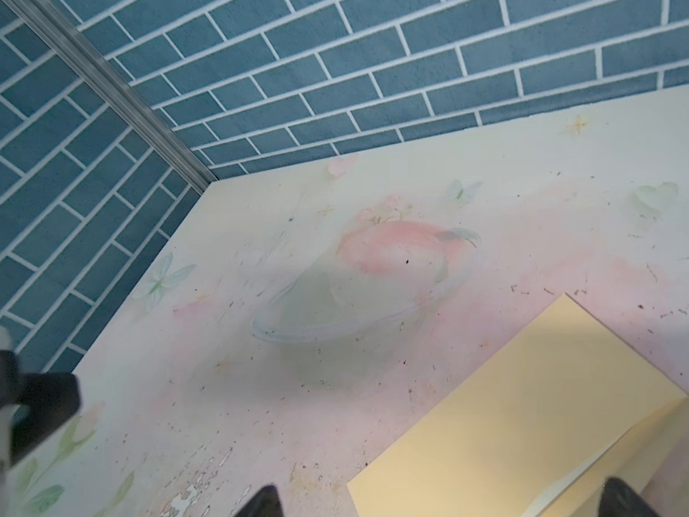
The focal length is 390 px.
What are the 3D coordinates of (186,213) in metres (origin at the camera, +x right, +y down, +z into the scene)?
(-0.288, -0.078, 0.844)

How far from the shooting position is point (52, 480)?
0.501 meters

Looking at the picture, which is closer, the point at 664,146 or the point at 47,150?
the point at 664,146

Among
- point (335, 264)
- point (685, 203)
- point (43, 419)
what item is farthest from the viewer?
point (335, 264)

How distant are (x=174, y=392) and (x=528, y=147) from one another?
47.5 centimetres

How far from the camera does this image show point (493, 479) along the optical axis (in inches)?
9.34

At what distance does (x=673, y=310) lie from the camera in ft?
0.757

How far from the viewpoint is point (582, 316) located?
0.265 metres

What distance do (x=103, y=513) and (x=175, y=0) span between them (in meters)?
0.567

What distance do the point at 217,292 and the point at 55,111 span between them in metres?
0.375

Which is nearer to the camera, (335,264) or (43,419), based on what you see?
(43,419)

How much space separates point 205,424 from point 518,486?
0.313 metres

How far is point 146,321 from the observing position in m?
0.612

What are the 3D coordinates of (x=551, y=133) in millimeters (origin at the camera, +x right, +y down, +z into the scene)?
(237, -135, 407)

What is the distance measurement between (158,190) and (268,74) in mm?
324

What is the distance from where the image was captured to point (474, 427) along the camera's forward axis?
10.39 inches

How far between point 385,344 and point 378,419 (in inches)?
2.59

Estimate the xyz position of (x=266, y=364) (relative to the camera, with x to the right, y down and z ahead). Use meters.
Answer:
(-0.075, 0.104, 0.428)

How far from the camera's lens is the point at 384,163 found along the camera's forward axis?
548mm

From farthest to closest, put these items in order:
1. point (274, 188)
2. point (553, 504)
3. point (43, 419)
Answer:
point (274, 188) → point (553, 504) → point (43, 419)

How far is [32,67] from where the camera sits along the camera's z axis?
68.8 centimetres

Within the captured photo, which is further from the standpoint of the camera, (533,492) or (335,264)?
(335,264)

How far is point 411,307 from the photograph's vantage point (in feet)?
1.202
